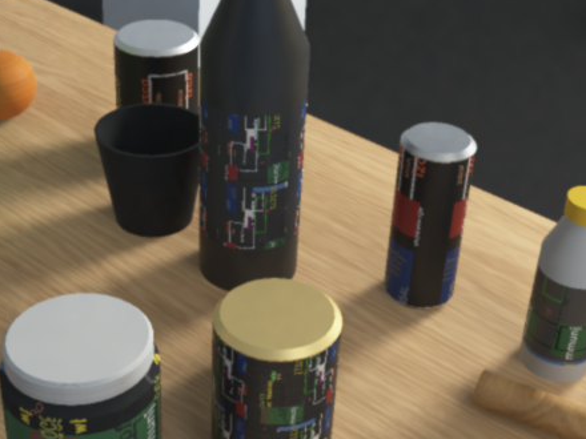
I'm wondering how far the bottle at (570, 289) is from the jar at (83, 411).
32.8 centimeters
Can you tell how far the point at (51, 129) is from the camera?
101.0 centimeters
Between the can at (273, 383) and the bottle at (570, 289), which is nearer the lens?
the can
i need the depth for the jar at (83, 411)
55.3 centimeters
